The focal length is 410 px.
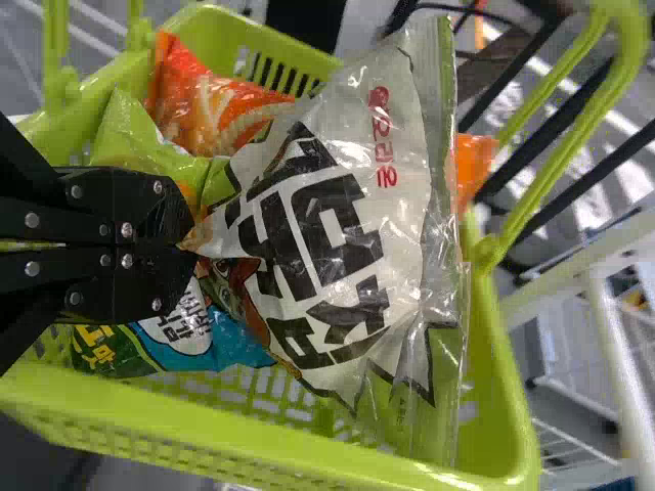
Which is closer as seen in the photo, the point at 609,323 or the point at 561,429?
the point at 609,323

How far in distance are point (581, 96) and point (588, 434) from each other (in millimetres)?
1272

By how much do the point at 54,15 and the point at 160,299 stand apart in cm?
11.8

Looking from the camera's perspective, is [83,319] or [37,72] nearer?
[83,319]

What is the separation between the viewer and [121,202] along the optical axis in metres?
0.13

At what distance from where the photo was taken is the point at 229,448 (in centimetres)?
13.3

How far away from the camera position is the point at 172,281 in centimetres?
15.5

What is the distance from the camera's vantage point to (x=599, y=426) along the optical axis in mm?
1486

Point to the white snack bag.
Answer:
(338, 206)

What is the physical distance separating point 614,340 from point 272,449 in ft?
0.56

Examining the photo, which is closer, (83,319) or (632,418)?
(83,319)

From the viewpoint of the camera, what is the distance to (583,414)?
1.50m

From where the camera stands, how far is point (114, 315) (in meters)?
0.13

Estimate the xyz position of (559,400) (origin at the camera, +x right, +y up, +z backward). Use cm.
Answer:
(85.6, -59.6, -150.6)

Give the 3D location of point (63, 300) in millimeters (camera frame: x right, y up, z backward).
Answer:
(-74, -16, -111)

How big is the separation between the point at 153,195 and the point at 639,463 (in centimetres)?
21.4

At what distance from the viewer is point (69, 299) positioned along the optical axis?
0.365ft

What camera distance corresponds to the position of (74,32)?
1.38 meters
